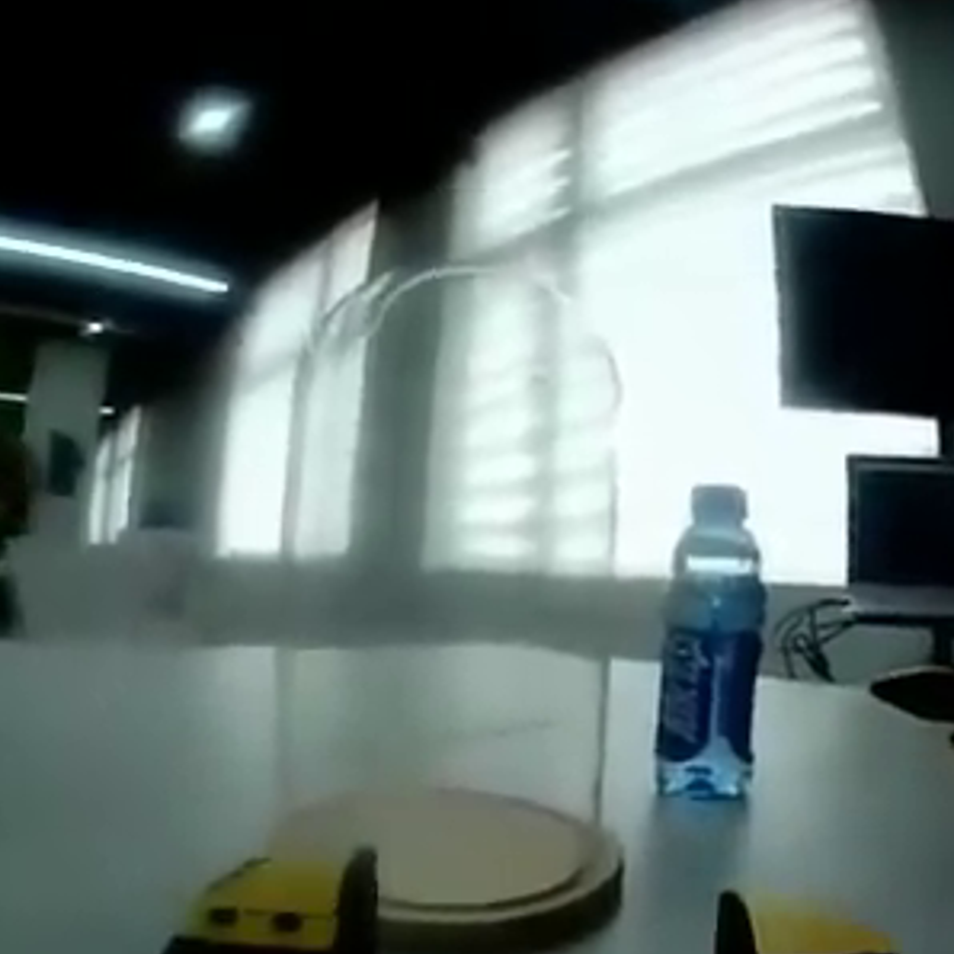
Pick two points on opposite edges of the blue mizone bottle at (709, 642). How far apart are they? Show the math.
Physical size ≈ 6.4 cm
Edges: (667, 639), (759, 646)
Size in the image = √((759 - 667)² + (646 - 639)²) = 92 px
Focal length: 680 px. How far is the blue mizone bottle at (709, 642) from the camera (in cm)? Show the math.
Depth = focal length · physical size / size in the image = 680 · 6.4 / 92 = 47.3 cm
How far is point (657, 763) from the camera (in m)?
0.47
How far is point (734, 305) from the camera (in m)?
1.64
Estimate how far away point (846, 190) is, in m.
1.40
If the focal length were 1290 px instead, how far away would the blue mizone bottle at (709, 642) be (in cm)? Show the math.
Depth = focal length · physical size / size in the image = 1290 · 6.4 / 92 = 89.7 cm
